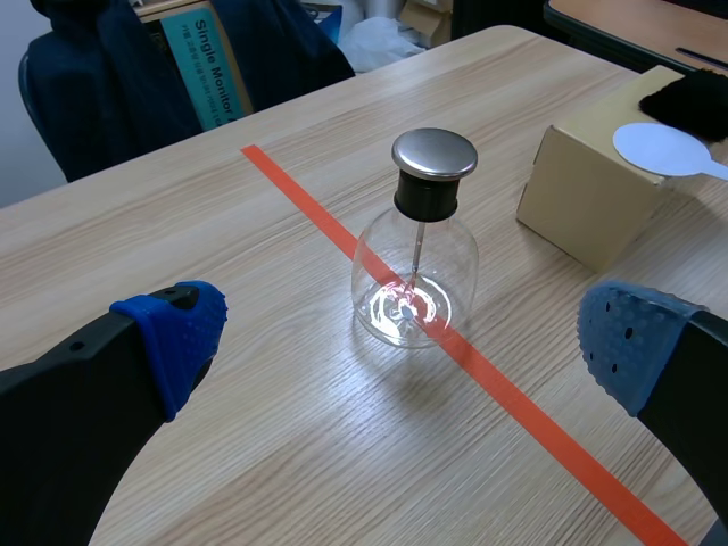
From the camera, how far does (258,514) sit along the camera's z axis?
0.905 feet

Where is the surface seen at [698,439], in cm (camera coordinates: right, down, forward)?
(6.0, 2.8, 8.0)

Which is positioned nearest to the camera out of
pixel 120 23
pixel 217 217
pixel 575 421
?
pixel 575 421

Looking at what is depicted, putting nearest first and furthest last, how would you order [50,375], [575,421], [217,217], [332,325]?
[50,375]
[575,421]
[332,325]
[217,217]

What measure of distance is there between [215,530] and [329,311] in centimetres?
17.5

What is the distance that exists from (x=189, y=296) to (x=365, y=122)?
508mm

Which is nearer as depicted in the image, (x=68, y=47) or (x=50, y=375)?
(x=50, y=375)

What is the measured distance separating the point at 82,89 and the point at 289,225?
325 mm

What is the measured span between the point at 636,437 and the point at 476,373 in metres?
0.115

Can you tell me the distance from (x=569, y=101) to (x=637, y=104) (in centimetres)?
22.3

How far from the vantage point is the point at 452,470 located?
11.48 inches

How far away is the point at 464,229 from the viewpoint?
12.32 inches

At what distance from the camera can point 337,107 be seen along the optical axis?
583mm

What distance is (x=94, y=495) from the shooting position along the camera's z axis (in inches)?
2.97

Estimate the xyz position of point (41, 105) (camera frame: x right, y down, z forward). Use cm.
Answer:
(-39.1, -21.4, 53.1)

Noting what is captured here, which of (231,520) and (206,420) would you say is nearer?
(231,520)

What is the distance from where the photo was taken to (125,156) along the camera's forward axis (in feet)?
1.817

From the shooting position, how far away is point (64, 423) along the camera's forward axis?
0.068 meters

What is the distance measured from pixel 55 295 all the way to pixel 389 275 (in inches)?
11.86

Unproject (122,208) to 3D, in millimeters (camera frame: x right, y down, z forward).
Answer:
(-255, -77, 461)

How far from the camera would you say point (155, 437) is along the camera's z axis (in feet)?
1.005

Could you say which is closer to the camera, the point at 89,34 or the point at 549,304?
the point at 549,304

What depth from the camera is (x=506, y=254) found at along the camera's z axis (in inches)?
16.31
